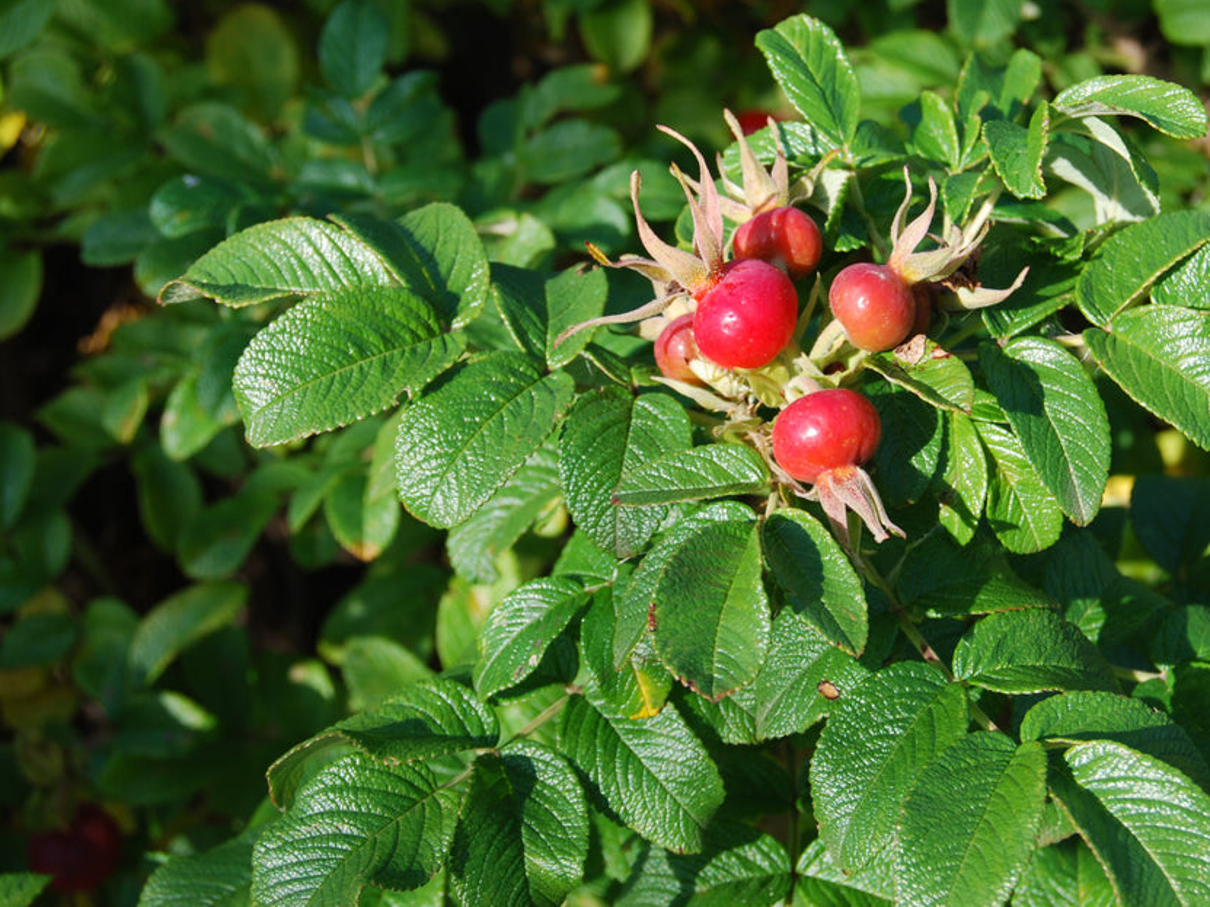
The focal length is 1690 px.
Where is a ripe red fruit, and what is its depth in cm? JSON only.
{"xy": [746, 316], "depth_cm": 29.6}
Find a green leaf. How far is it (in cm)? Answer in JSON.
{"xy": [281, 264], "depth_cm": 34.4}
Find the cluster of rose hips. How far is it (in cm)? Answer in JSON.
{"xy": [765, 322], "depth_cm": 29.8}
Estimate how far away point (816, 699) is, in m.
0.309
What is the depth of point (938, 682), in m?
0.309
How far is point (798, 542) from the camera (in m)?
0.306
